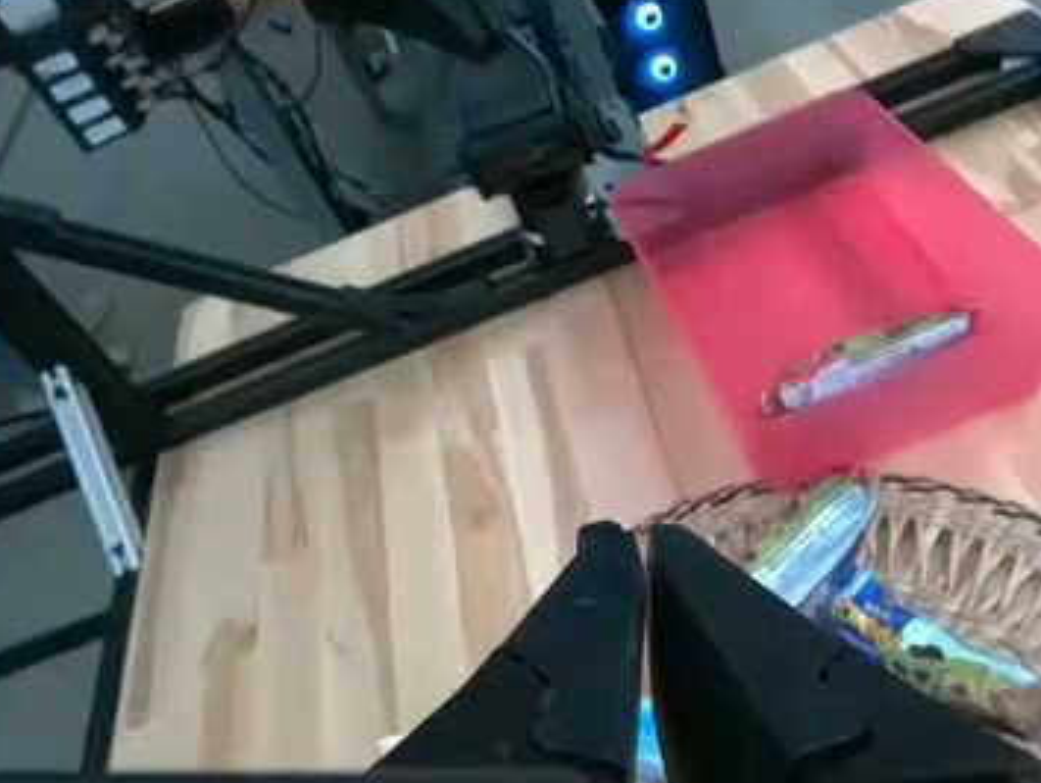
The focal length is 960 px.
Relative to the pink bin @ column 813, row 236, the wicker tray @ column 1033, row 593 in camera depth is closer.
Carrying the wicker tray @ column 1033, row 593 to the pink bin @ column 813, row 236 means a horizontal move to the left in the frame.
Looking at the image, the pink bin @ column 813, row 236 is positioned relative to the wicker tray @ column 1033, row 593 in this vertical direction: up.
